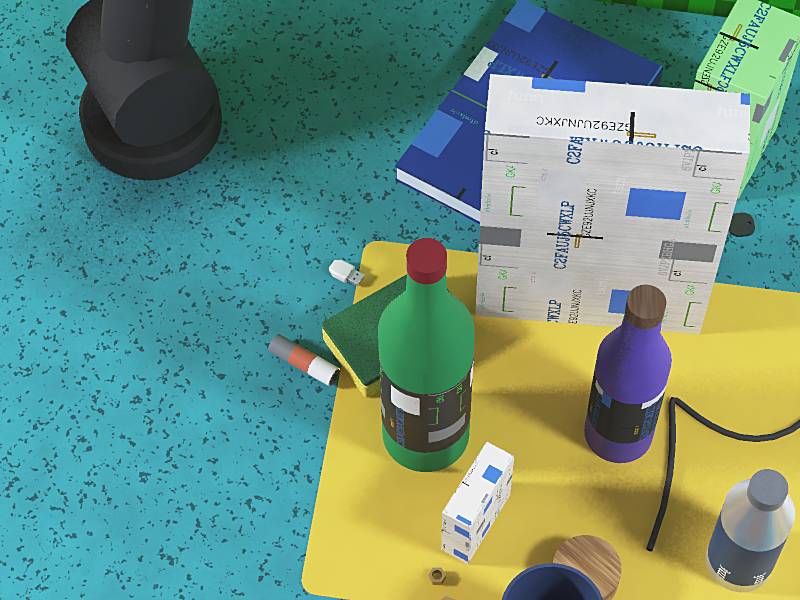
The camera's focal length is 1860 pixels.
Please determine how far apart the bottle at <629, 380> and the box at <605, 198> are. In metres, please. 0.15
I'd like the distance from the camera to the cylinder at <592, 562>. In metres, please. 1.53
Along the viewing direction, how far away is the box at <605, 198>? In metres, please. 1.49
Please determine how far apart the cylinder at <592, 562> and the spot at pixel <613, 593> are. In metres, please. 0.03
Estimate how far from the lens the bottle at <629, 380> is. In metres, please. 1.48
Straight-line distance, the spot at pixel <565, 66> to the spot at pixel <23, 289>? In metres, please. 0.55
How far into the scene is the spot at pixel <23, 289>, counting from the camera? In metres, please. 1.70
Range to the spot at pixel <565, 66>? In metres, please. 1.78
